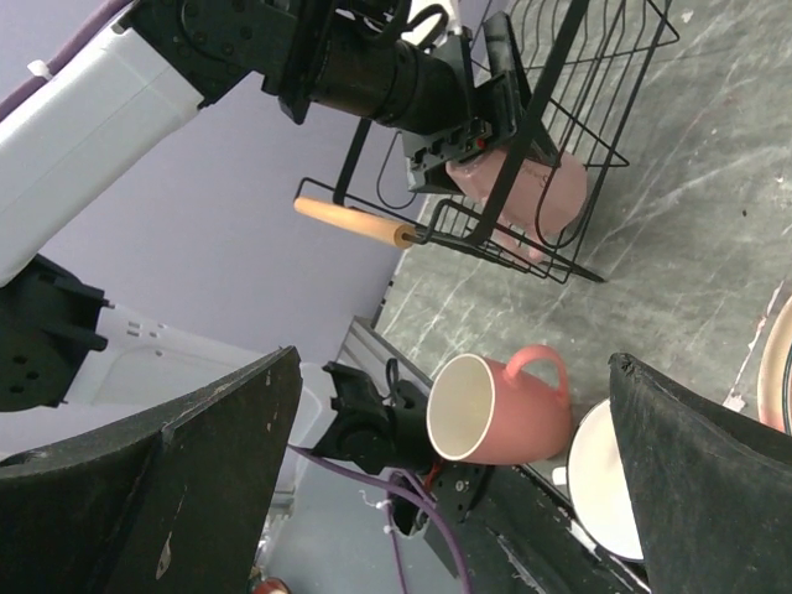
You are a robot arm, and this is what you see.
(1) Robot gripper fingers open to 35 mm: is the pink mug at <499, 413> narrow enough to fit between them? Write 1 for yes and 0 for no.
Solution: 0
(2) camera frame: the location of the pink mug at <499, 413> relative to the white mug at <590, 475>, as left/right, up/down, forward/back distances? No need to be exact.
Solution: Left: 65 mm, up: 42 mm and forward: 10 mm.
